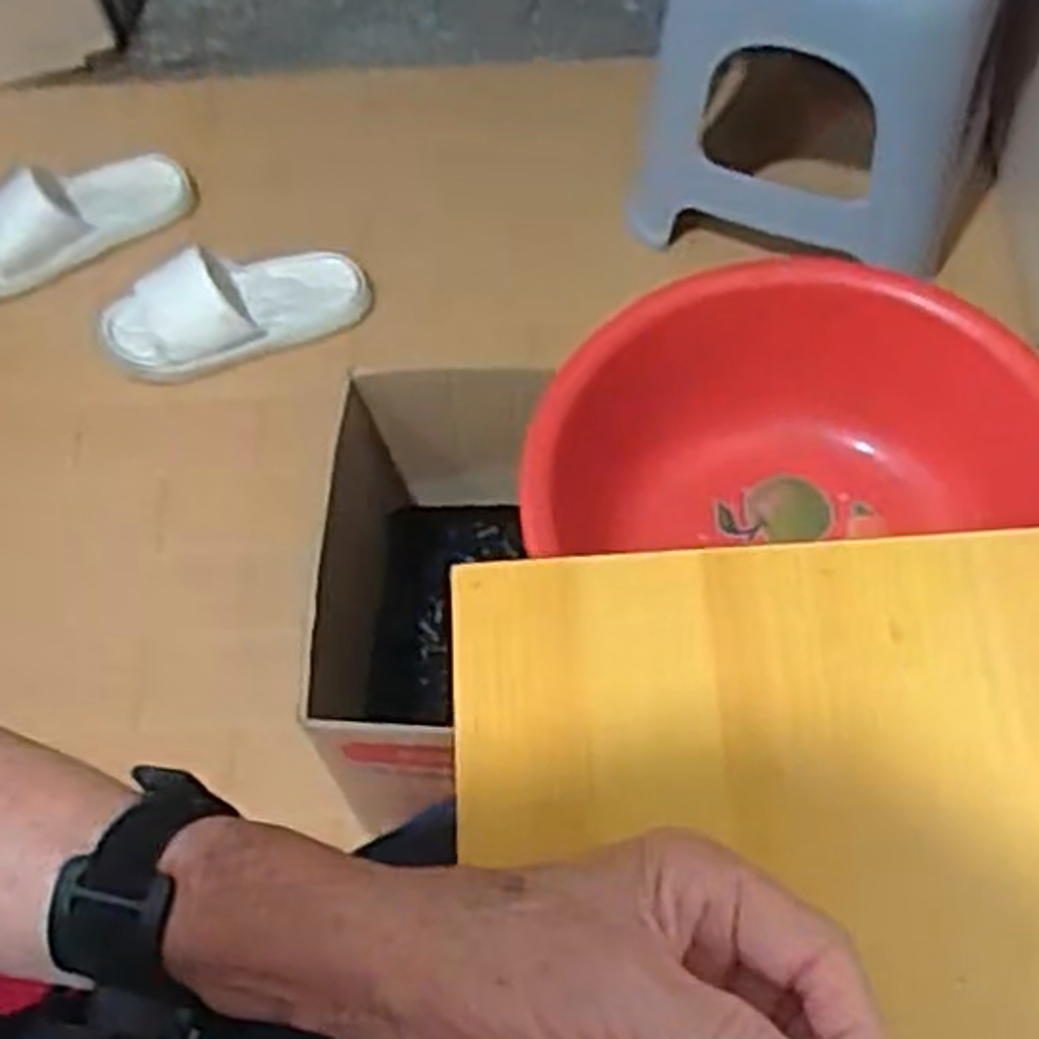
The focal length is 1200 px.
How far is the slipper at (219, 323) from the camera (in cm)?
112.9
